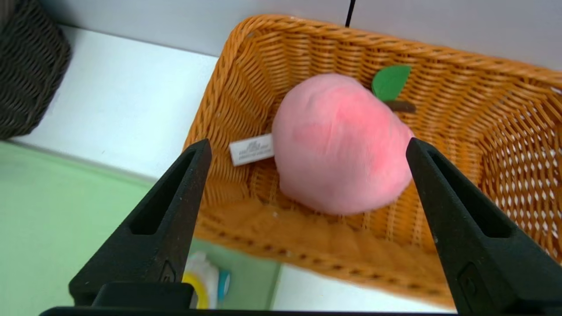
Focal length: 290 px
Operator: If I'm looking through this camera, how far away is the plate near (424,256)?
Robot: This image doesn't seem to have a plate in it.
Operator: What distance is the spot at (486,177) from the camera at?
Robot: The camera depth at the spot at (486,177) is 274 mm.
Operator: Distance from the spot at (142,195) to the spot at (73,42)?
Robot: The estimated distance from the spot at (142,195) to the spot at (73,42) is 245 mm.
